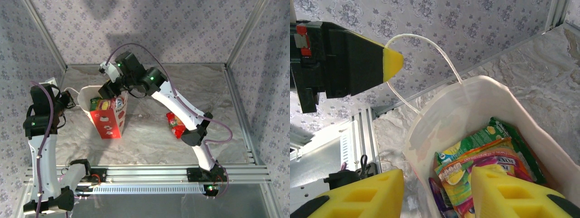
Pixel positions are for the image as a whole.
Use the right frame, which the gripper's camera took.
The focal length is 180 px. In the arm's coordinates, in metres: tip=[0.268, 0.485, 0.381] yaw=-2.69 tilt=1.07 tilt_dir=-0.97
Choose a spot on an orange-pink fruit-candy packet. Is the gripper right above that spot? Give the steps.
Orange-pink fruit-candy packet: at (489, 159)
Spot straight below the gripper: (484, 217)
Offset right in the image ≈ 0.031 m
Offset up in the image ≈ 0.063 m
Image right, in the arm's axes = (cos(yaw), sin(yaw)) = (cos(-2.69), sin(-2.69)) = (-0.900, -0.436)
Image up, in the arm's axes = (-sin(yaw), cos(yaw)) = (0.436, -0.900)
Move = offset right × image right + offset up × image up = 0.031 × (-0.900, -0.436) + 0.063 × (0.436, -0.900) = (0.000, -0.070) m
New position = tip + move = (0.268, 0.485) + (0.000, -0.070) = (0.268, 0.415) m
Length of the move = √(0.000² + (-0.070)²) = 0.070 m
Lined up (within 0.02 m)? 0.070 ≥ 0.02, so no
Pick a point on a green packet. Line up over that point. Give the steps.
Green packet: at (471, 138)
Spot straight below the gripper: (484, 217)
Offset right in the image ≈ 0.006 m (measured parallel to the ground, though from here the point appears left of the landing spot)
Offset up in the image ≈ 0.114 m
Image right, in the arm's axes = (cos(yaw), sin(yaw)) = (cos(-2.69), sin(-2.69)) = (-0.900, -0.436)
Image up, in the arm's axes = (-sin(yaw), cos(yaw)) = (0.436, -0.900)
Move = offset right × image right + offset up × image up = 0.006 × (-0.900, -0.436) + 0.114 × (0.436, -0.900) = (0.044, -0.105) m
New position = tip + move = (0.268, 0.485) + (0.044, -0.105) = (0.312, 0.380) m
Length of the move = √(0.044² + (-0.105)²) = 0.114 m
Lined up already (within 0.02 m)? 0.114 ≥ 0.02, so no
